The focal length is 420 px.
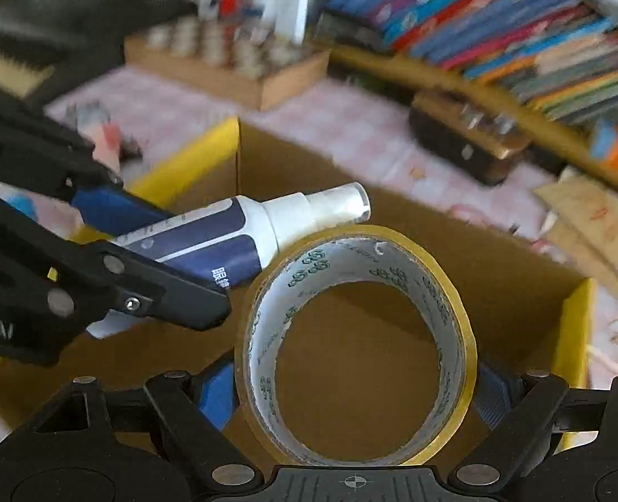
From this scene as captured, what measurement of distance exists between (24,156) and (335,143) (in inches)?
14.30

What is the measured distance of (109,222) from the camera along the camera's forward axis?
0.474 feet

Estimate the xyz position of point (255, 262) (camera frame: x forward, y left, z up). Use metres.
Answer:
(0.142, 0.018, -0.004)

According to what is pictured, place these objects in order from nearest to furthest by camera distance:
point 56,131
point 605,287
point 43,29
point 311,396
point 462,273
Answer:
point 56,131 → point 462,273 → point 311,396 → point 605,287 → point 43,29

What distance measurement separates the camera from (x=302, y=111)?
1.610ft

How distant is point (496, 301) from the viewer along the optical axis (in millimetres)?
229

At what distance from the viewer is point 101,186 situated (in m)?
0.138

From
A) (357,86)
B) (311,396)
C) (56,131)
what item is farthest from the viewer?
(357,86)

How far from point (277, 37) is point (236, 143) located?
37.0 centimetres

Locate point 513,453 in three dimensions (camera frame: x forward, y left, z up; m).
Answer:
(0.057, -0.033, -0.033)

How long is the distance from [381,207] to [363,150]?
9.02 inches

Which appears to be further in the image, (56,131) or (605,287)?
(605,287)

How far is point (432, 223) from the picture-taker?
22.3 centimetres

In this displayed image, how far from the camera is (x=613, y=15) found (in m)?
0.357

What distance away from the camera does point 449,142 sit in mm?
424

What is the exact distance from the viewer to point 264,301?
0.137m

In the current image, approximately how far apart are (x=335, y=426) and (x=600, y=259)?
322 millimetres

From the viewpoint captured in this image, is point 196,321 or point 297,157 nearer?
point 196,321

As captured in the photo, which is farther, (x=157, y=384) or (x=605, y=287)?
(x=605, y=287)

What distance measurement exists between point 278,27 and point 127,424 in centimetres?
59.3

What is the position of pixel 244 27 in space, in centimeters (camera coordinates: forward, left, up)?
(56.8, 10.6, 33.9)

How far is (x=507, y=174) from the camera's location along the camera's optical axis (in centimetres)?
41.5

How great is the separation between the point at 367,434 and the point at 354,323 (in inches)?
3.25
